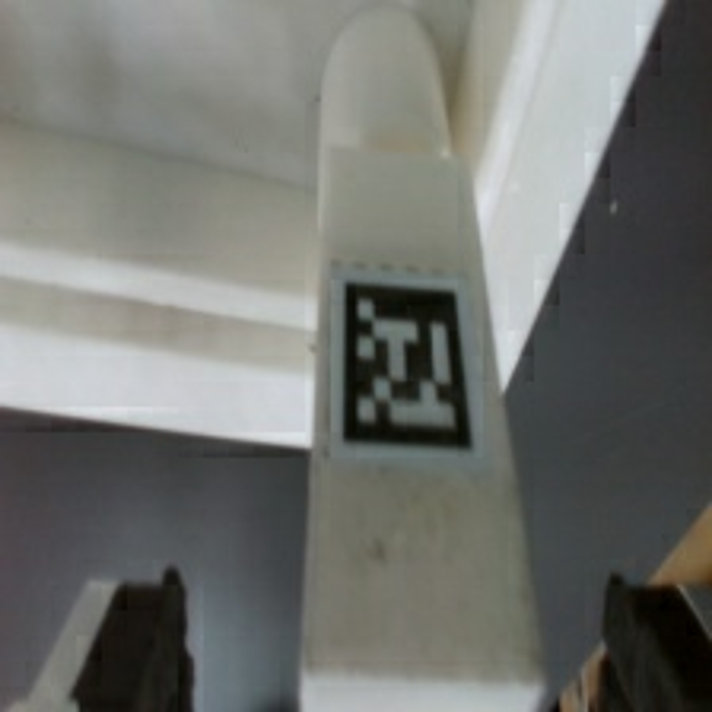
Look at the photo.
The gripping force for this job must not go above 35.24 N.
Point (589,392) nearer to the lens than point (421,58)? no
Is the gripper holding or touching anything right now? No, the fingers look open, with gaps between them and the white part in the middle.
In this picture, how far from the camera is the leg at (405,351)? Tell me briefly. Maybe 90 mm.
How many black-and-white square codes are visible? One
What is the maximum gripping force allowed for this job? The maximum gripping force allowed is 35.24 N.
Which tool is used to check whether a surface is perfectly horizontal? A spirit level
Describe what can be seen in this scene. A white post with a black-and-white square code on it stands in the corner of a white frame or panel with raised edges. The surface around it is dark grey. Dark gripper fingers show at the lower left and lower right.
